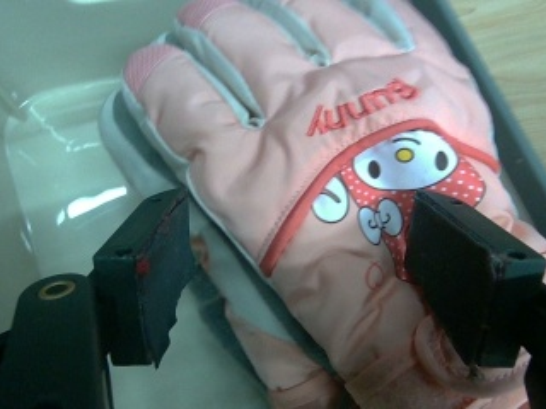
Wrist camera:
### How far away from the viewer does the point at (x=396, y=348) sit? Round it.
0.09 metres.

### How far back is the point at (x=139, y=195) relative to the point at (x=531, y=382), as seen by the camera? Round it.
0.11 metres.

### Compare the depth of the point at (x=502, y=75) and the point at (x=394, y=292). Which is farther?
The point at (x=502, y=75).

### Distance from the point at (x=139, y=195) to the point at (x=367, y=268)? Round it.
0.12 metres.

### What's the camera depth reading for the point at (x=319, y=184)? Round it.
0.10 metres.

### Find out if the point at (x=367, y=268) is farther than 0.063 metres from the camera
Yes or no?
Yes.

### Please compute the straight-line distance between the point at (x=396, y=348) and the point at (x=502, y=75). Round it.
0.27 metres.

